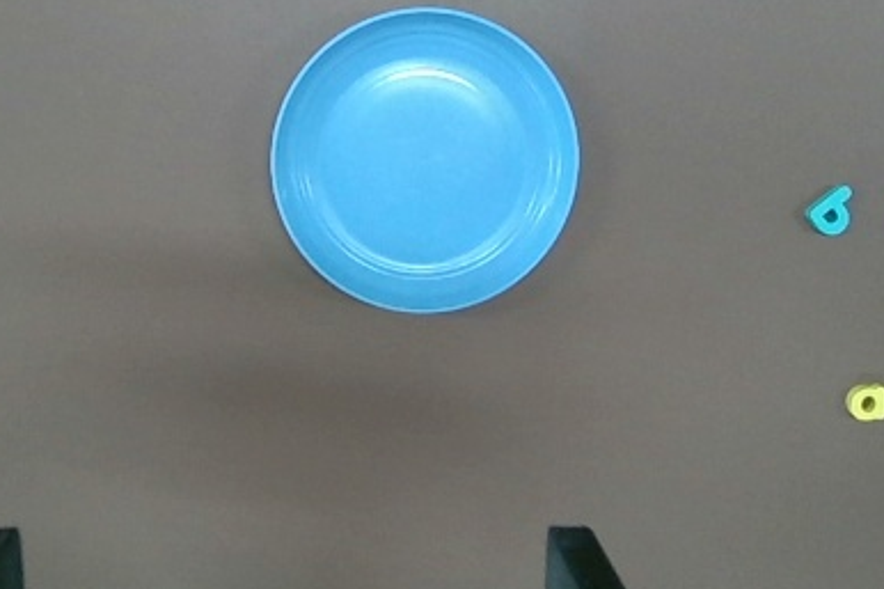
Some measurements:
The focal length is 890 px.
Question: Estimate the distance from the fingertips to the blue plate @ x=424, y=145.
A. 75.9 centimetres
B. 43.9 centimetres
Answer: B

